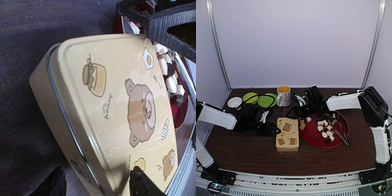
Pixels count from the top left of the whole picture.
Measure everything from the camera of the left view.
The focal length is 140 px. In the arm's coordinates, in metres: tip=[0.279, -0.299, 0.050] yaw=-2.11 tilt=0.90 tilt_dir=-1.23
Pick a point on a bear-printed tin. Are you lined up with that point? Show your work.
Bear-printed tin: at (118, 101)
Spot straight below the gripper: (98, 173)
Gap right in the image ≈ 0.002 m
Gap up in the image ≈ 0.051 m
Image right, in the arm's axes = (cos(yaw), sin(yaw)) = (cos(-2.11), sin(-2.11)) = (-0.513, -0.858)
Image up, in the arm's axes = (-sin(yaw), cos(yaw)) = (0.858, -0.513)
Move = gap right × image right + gap up × image up = 0.002 × (-0.513, -0.858) + 0.051 × (0.858, -0.513) = (0.043, -0.028) m
Goal = tip + move = (0.279, -0.299) + (0.043, -0.028) = (0.322, -0.327) m
Length of the move = √(0.043² + (-0.028)²) = 0.051 m
Lined up (within 0.02 m)? 0.051 ≥ 0.02, so no
